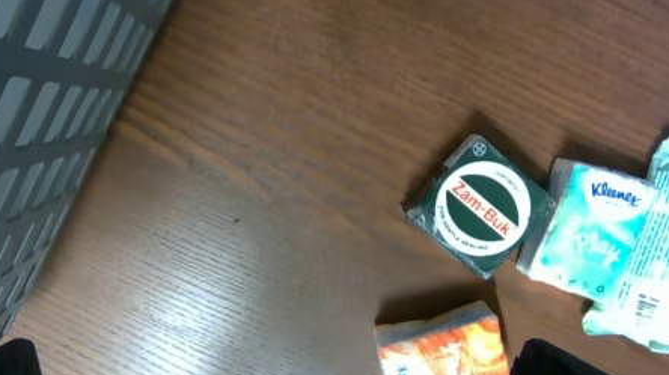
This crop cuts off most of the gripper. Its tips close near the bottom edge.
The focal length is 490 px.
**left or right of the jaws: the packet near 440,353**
right

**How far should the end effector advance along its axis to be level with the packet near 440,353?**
14.8cm forward.

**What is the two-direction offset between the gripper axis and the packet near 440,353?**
10.0cm right, 13.8cm down.

